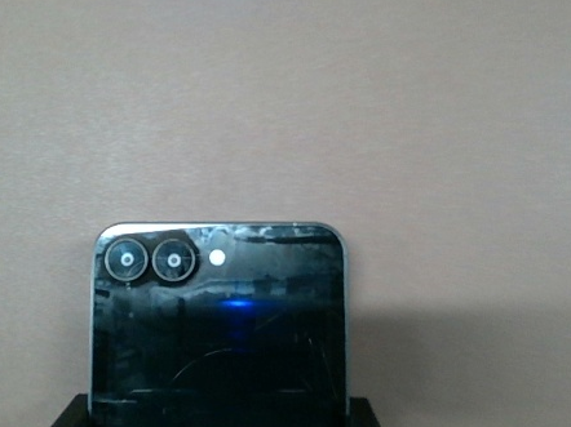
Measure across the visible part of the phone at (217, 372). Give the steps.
Actual size ≈ 7.3 cm
Opposite edges: (92, 372), (345, 372)
Size in the image = 345 - 92 = 253 px
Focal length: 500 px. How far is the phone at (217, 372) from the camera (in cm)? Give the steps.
Distance from the camera = focal length · actual size / size in the image = 500 · 7.3 / 253 = 14.4 cm
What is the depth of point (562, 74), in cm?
16.2
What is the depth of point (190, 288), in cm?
14.5
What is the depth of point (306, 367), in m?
0.144
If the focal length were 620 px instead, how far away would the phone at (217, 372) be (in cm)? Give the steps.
Distance from the camera = focal length · actual size / size in the image = 620 · 7.3 / 253 = 17.9 cm
